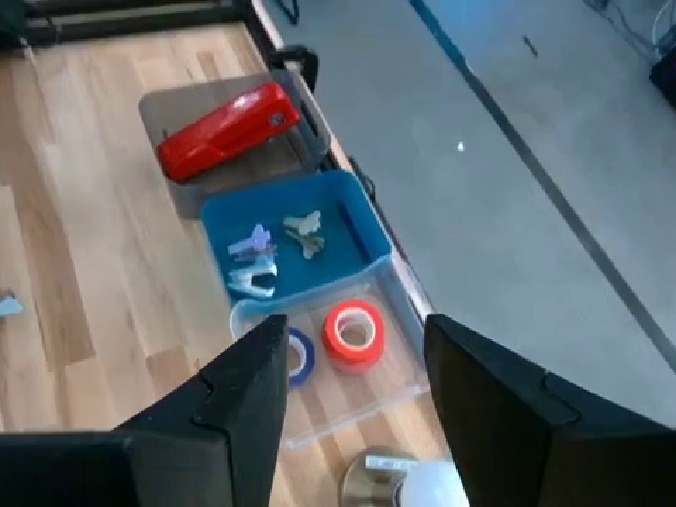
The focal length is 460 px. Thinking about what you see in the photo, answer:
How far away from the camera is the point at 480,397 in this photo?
7.8cm

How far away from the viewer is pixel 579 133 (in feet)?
7.127

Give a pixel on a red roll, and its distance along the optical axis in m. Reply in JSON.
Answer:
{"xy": [354, 334], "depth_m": 0.487}

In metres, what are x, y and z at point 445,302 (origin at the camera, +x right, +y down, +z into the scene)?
(0.367, 0.167, 1.579)

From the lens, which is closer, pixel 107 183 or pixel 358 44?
pixel 107 183

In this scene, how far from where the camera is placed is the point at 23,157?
52.6 cm

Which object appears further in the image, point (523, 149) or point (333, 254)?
point (523, 149)

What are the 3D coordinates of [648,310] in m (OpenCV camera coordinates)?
(1.182, 0.218, 1.770)

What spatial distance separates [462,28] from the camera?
235.4 cm

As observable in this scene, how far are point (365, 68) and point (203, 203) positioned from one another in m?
1.765

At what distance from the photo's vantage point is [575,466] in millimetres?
55

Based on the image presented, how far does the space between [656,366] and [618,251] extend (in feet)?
1.536

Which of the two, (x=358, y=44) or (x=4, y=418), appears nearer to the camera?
(x=4, y=418)

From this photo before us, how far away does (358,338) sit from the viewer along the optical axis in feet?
1.591

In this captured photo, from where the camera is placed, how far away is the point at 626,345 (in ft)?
5.477

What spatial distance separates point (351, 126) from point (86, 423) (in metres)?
1.622

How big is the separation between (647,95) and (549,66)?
0.559 m

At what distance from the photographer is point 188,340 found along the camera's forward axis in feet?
1.561
